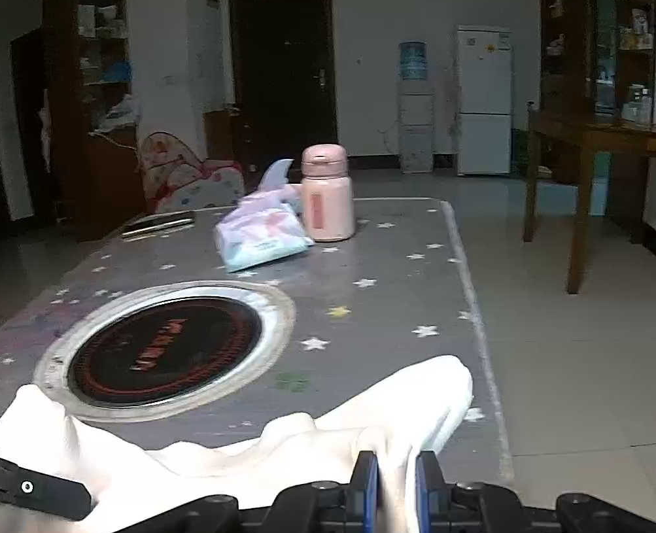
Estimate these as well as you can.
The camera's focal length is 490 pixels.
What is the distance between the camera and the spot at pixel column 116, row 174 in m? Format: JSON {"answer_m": 3.84}
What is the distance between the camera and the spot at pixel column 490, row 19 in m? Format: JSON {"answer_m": 4.15}
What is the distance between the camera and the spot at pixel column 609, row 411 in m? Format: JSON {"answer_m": 1.24}
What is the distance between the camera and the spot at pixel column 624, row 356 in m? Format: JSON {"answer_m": 1.51}
